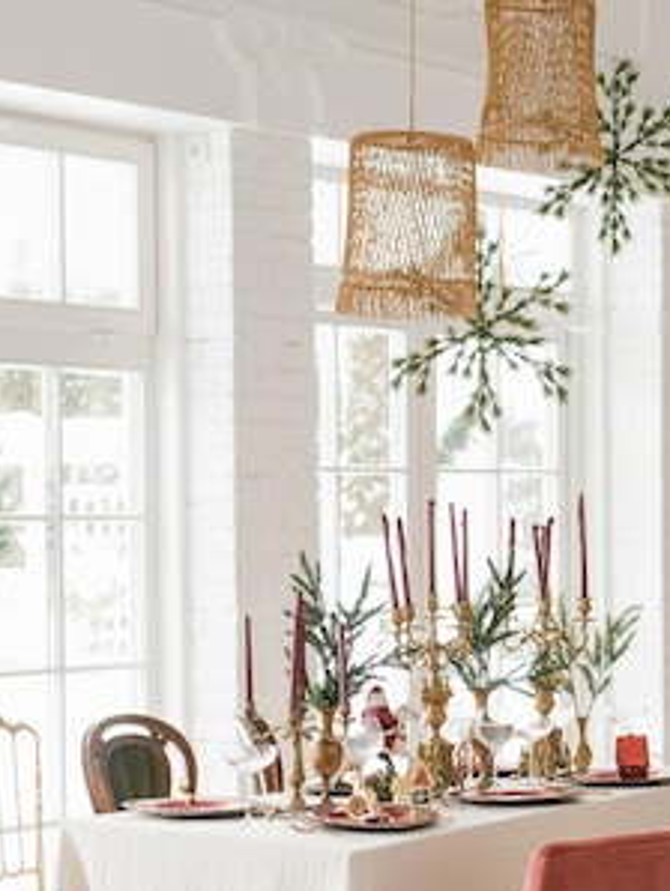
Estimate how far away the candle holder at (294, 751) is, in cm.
593.4
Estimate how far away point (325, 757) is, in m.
5.93
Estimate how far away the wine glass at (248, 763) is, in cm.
596.1
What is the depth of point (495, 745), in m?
6.36
